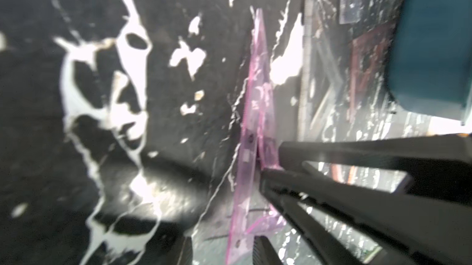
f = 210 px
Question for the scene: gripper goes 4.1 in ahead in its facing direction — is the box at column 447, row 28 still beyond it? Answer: Yes.
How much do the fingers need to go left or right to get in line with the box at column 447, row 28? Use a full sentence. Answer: Taken left-right from the claw, the box at column 447, row 28 is located 199 mm to the right.
